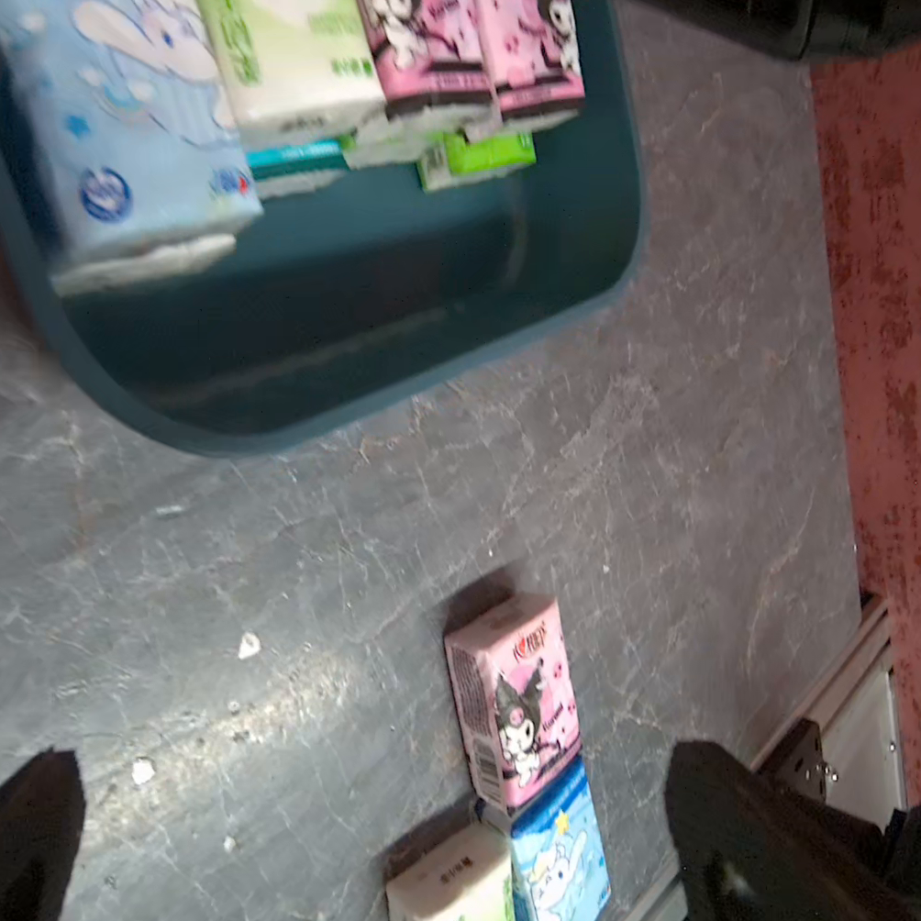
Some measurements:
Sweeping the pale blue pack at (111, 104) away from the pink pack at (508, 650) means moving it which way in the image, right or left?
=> left
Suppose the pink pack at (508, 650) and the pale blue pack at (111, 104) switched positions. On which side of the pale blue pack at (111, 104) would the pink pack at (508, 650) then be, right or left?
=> left
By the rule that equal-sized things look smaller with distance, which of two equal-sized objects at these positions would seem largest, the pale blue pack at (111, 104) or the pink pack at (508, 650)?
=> the pale blue pack
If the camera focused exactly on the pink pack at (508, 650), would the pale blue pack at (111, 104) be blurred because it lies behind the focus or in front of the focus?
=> in front of the focus
